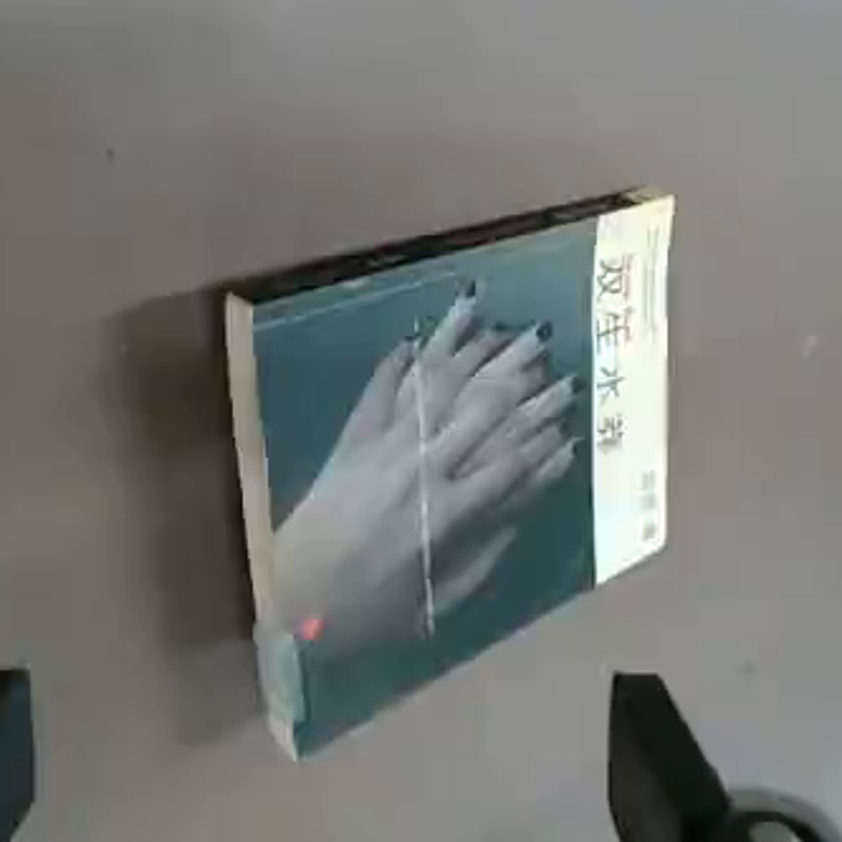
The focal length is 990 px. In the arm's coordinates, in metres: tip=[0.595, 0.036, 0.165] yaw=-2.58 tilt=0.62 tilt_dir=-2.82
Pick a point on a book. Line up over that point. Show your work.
Book: pixel (451, 395)
Where the gripper would land: (38, 421)
Offset right in the picture ≈ 0.136 m
Offset up in the picture ≈ -0.010 m (measured in the arm's xy plane; from this camera angle, the point appears above the landing spot)
Picture right, in the arm's axes = (cos(yaw), sin(yaw)) = (cos(-2.58), sin(-2.58)) = (-0.846, -0.533)
Picture up, in the arm's axes = (-sin(yaw), cos(yaw)) = (0.533, -0.846)
Move = offset right · picture right + offset up · picture up = 0.136 · (-0.846, -0.533) + (-0.010) · (0.533, -0.846) = (-0.120, -0.064) m
New position = tip + move = (0.595, 0.036) + (-0.120, -0.064) = (0.475, -0.028) m
Length of the move = √((-0.120)² + (-0.064)²) = 0.136 m
Lined up before the move (within 0.02 m)? 0.136 ≥ 0.02, so no
